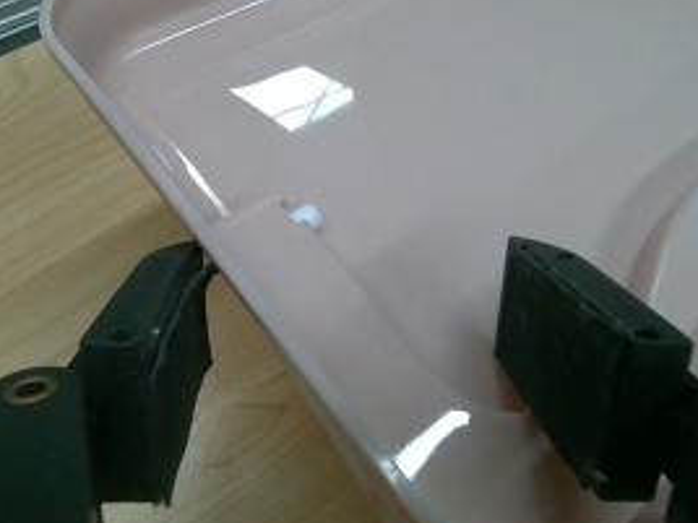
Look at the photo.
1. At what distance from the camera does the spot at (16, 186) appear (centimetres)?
Roughly 20.1 centimetres.
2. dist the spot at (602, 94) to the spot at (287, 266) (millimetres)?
124 millimetres
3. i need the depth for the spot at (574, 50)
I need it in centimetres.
18.4 centimetres.
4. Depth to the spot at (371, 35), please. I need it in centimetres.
The depth is 18.0 centimetres.
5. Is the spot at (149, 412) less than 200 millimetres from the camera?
Yes.
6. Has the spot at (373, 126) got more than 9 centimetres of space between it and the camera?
Yes.
